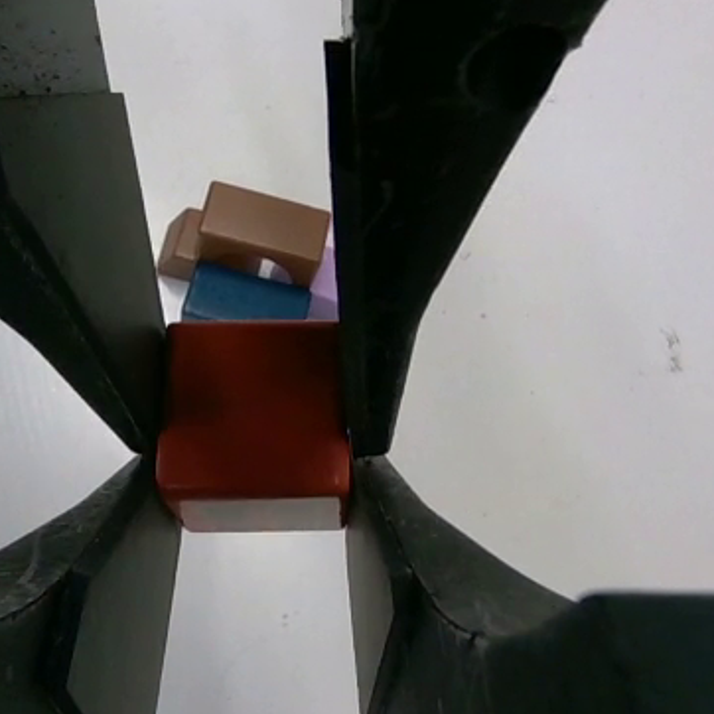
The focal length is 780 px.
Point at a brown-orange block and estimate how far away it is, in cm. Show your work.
Location: (253, 407)
Endpoints: (253, 322), (253, 498)
Size in the image = 498 - 322 = 176 px
True size ≈ 2.8 cm
Depth = focal length × true size / size in the image = 780 × 2.8 / 176 = 12.4 cm
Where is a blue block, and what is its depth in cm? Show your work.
Location: (223, 292)
Endpoints: (188, 291), (308, 291)
Size in the image = 308 - 188 = 120 px
True size ≈ 5.9 cm
Depth = focal length × true size / size in the image = 780 × 5.9 / 120 = 38.4 cm
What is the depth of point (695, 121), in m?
0.50
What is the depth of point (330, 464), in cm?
11.8
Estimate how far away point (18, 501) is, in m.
0.35
